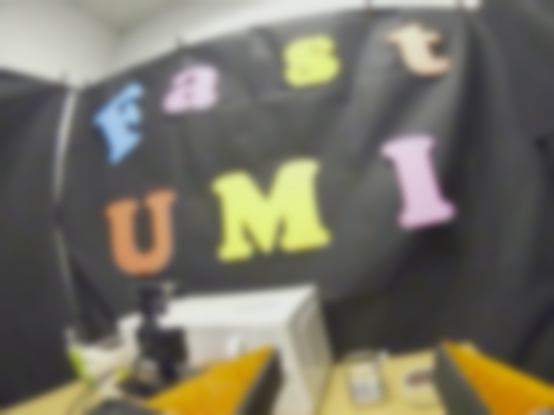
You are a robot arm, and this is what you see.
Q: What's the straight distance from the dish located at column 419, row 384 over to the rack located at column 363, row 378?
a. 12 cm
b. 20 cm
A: a.
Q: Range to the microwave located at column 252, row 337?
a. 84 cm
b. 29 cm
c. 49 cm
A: c.
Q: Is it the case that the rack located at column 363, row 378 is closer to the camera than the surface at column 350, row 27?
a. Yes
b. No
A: a.
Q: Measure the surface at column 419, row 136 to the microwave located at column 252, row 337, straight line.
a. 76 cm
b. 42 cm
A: a.
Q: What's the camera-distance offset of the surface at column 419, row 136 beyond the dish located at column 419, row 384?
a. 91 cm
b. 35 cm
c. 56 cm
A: b.
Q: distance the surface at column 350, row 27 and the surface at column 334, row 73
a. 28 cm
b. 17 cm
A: a.
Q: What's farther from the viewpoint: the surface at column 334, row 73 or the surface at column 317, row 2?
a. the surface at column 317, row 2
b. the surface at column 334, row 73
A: a.
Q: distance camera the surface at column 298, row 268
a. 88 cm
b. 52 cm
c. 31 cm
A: a.
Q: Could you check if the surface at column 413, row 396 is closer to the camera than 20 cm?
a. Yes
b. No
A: b.
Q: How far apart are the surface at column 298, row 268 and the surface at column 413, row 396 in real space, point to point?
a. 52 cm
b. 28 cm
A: a.
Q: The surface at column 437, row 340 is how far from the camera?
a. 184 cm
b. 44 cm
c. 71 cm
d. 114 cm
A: c.
